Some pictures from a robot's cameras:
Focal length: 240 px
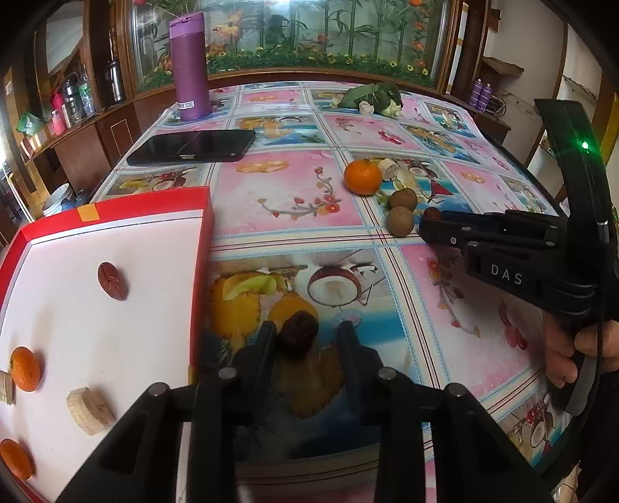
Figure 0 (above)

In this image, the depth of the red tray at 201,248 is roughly 129 mm.
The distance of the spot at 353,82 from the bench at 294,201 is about 1137 mm.
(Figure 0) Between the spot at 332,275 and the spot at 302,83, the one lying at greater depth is the spot at 302,83.
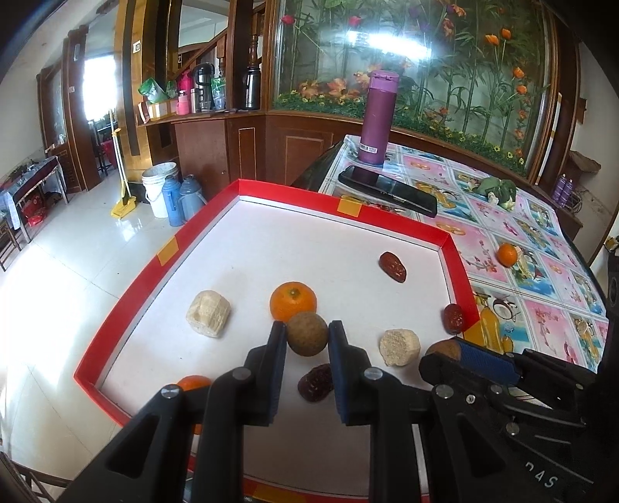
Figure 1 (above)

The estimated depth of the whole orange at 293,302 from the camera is 145 mm.
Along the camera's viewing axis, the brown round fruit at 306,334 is 111 mm out.
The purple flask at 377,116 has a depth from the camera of 410 mm.
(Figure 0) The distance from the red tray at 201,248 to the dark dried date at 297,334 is 73 mm.
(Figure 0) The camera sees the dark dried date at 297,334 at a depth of 115 mm.
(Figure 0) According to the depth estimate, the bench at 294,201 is 197 mm from the camera.
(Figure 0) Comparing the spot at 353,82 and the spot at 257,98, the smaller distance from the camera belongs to the spot at 257,98.
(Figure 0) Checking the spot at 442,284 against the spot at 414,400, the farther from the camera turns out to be the spot at 442,284.
